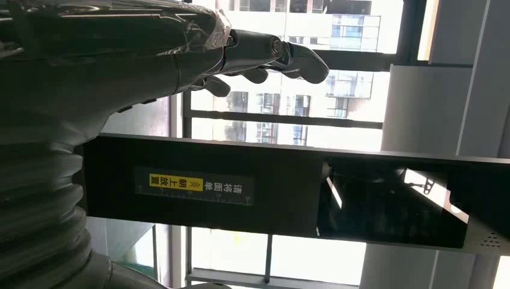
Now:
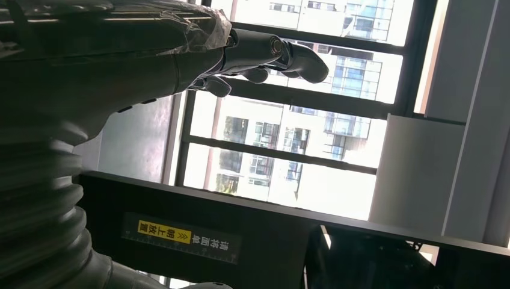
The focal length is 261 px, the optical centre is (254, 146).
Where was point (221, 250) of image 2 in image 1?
[234, 193]
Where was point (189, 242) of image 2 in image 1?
[202, 189]
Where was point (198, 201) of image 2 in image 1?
[206, 147]
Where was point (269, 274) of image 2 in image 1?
[285, 211]
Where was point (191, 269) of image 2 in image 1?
[207, 216]
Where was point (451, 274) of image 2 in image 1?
[470, 190]
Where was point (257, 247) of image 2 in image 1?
[271, 186]
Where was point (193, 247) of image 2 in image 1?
[207, 194]
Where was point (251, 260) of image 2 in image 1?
[266, 200]
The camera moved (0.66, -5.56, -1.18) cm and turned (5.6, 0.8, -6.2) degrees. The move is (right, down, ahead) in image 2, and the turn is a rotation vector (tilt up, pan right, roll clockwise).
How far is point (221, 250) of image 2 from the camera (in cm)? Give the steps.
Same point in image 1: (234, 193)
Lens distortion: small
With the camera's turn undone = (234, 193) rotated by (-5.6, -0.8, 6.2) degrees = (223, 217)
Parallax in y = 217 - 250 = -33 px
Pixels from centre = 217 - 146 = 71 px
Depth = (focal length × move down - pixels from centre × move ahead) / parallax = (261 × (-5.56) - 71 × (-1.18)) / (-33) = (-1451.16 - (-83.78)) / (-33) = -1367.38 / (-33) = 41.4 cm
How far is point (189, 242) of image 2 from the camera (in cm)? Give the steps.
Same point in image 1: (202, 189)
Lens distortion: small
With the camera's turn undone = (202, 189) rotated by (-5.6, -0.8, 6.2) degrees = (191, 210)
Parallax in y = 210 - 242 = -32 px
Pixels from centre = 210 - 146 = 64 px
Depth = (focal length × move down - pixels from centre × move ahead) / parallax = (261 × (-5.56) - 64 × (-1.18)) / (-32) = (-1451.16 - (-75.52)) / (-32) = -1375.64 / (-32) = 43.0 cm
